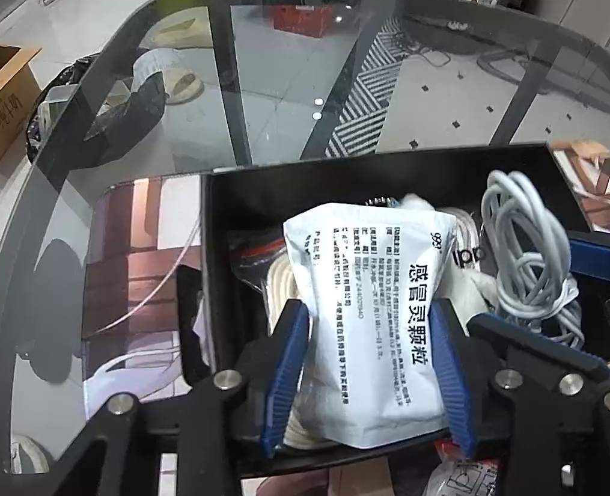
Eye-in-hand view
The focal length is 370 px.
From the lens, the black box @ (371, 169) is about one hundred fifty-six millimetres away.
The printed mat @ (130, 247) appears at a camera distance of two hundred twelve millimetres.
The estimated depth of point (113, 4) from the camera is one thousand one hundred seventy millimetres.
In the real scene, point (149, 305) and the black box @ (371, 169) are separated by one hundred forty-two millimetres, point to point.
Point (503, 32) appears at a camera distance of three hundred sixty-six millimetres.
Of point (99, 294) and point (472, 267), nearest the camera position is point (472, 267).
